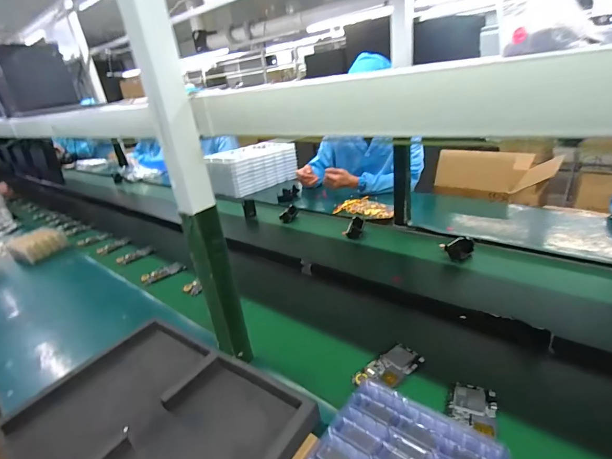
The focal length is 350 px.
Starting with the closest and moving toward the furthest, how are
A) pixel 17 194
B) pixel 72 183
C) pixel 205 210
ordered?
pixel 205 210, pixel 17 194, pixel 72 183

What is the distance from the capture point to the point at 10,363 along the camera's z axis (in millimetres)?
744

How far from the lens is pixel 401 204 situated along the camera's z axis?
41.59 inches

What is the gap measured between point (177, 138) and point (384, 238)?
0.718 metres

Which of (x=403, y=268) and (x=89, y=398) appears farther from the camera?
(x=403, y=268)

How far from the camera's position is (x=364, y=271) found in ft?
3.381

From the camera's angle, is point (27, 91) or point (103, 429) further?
point (27, 91)

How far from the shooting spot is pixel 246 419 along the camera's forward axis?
1.671 ft

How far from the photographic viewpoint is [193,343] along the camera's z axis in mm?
644

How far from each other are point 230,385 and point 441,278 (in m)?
0.597

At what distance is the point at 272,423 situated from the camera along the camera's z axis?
496 millimetres

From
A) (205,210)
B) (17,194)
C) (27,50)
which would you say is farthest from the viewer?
(17,194)

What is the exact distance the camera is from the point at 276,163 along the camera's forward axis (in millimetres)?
1753

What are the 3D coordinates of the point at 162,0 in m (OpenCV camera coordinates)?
(-0.168, -0.267, 0.414)

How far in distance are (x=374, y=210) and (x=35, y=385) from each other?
1015mm

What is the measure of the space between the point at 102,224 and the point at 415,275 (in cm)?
166.9

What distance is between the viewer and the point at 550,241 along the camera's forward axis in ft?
3.208

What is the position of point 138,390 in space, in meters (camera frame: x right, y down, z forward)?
(-0.319, 0.307, 0.659)

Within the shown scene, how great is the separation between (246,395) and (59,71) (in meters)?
2.114

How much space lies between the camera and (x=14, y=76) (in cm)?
174.0

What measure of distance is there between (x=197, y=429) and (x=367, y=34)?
2705 millimetres

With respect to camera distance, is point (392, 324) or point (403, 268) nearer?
point (392, 324)

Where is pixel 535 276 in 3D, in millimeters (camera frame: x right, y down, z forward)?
(544, 112, 817)
